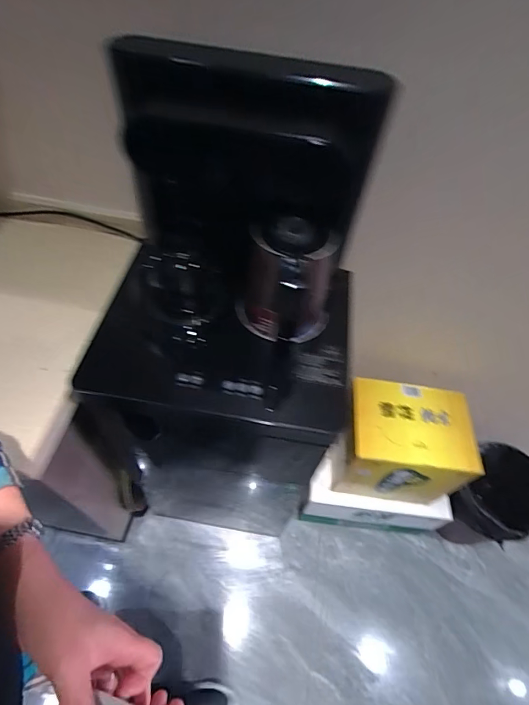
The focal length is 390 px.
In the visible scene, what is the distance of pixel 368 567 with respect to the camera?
3.934ft

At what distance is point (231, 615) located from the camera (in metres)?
1.098

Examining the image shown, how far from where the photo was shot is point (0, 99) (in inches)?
25.39

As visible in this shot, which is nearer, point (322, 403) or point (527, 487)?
point (322, 403)

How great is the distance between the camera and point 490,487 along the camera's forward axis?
1150 millimetres

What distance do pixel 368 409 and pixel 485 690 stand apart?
85.3cm

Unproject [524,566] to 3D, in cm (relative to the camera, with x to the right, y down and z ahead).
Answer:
(83.5, 68.7, 124.0)

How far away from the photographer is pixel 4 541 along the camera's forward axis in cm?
31.3

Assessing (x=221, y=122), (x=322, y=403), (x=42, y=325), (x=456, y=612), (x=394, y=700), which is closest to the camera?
(x=221, y=122)

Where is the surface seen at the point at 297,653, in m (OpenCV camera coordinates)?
(0.090, 0.826, 1.061)

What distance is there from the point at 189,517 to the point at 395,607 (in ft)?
2.199

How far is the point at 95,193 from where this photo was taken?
2.463 ft

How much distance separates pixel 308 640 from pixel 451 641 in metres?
0.408

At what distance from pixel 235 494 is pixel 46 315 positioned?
0.892 metres

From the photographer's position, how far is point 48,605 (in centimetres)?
28.9

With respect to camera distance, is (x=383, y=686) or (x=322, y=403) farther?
(x=383, y=686)

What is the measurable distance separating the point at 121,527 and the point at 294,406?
0.865 metres

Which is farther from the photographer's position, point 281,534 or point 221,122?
point 281,534

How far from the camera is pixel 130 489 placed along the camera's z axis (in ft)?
3.411

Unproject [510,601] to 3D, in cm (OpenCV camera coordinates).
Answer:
(74.6, 75.6, 117.3)

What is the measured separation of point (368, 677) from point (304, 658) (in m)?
0.175

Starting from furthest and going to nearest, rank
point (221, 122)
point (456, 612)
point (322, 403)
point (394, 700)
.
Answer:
point (456, 612) > point (394, 700) > point (322, 403) > point (221, 122)

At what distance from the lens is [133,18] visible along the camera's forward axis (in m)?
0.424
